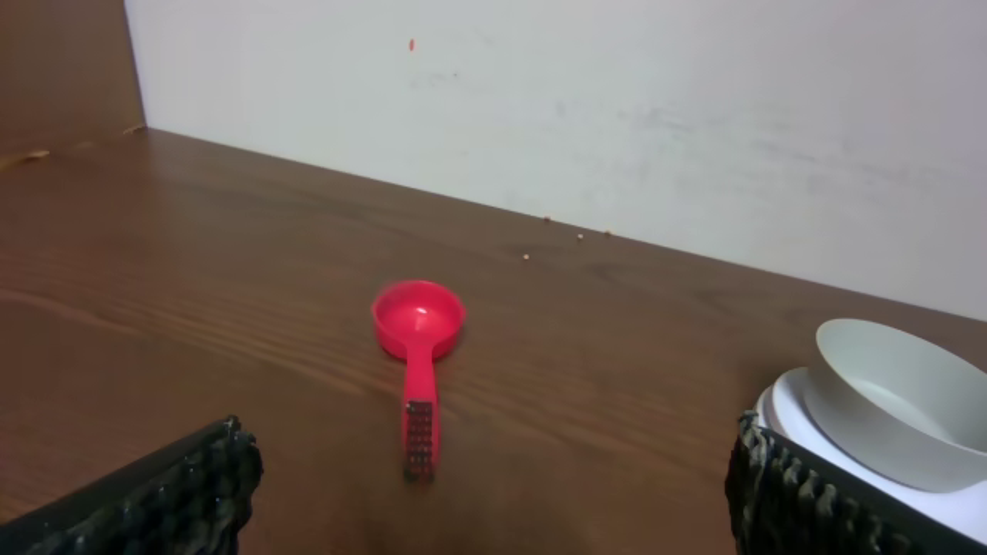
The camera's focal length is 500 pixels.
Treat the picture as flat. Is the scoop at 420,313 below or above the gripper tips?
Above.
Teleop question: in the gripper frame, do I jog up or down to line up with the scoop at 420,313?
Down.
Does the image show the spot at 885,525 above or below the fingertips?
Below.
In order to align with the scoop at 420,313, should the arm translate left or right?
Left.
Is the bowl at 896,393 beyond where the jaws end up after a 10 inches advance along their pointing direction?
No.
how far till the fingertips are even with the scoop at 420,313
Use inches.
About 10.3 inches.
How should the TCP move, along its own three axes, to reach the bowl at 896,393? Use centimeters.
28.2 centimeters right; 15.6 centimeters down; 20.9 centimeters forward.
